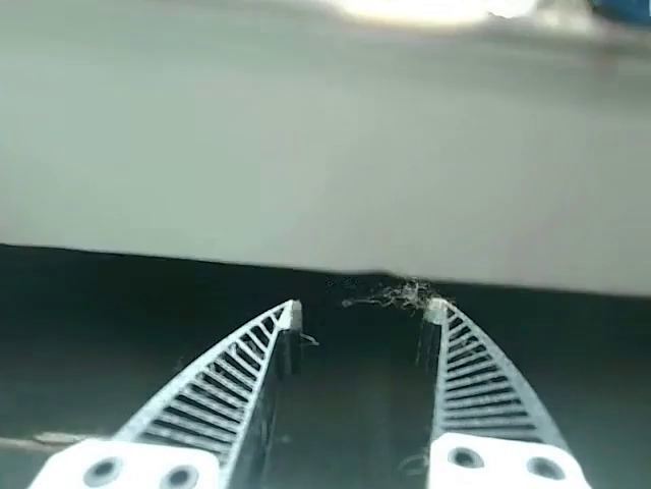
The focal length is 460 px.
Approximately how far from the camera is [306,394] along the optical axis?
0.39 m

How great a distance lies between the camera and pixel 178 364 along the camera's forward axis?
39.6 cm

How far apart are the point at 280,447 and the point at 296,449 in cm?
1.3

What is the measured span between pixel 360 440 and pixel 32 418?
255 mm

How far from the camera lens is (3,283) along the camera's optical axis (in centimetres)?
42.9

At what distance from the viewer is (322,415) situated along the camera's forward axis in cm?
37.9

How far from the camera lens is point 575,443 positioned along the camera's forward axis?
1.256ft

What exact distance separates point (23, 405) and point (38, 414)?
0.01m

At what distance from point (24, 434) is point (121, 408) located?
0.226 ft

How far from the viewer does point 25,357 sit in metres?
0.39

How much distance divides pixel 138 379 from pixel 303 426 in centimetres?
14.3

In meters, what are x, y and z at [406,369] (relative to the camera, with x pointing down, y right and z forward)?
(0.112, 0.061, 0.414)

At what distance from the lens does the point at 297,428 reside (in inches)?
14.54

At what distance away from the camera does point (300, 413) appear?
14.90 inches

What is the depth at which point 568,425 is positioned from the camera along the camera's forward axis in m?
0.39

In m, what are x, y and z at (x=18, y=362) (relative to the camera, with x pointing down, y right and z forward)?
(0.098, -0.267, 0.383)

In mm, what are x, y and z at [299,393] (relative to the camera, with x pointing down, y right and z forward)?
(126, -33, 390)
